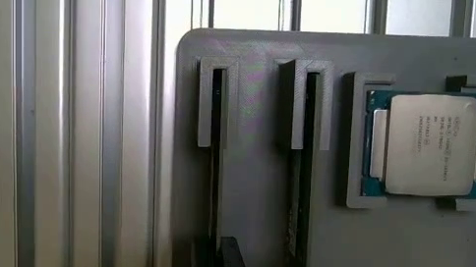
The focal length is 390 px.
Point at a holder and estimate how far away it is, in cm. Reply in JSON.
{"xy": [258, 183], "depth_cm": 17.3}
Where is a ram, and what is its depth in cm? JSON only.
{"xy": [215, 192], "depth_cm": 16.5}
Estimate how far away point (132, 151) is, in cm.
17.9
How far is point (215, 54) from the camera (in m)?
0.17
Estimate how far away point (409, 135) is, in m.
0.16
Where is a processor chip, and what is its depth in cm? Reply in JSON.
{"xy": [425, 143], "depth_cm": 15.8}
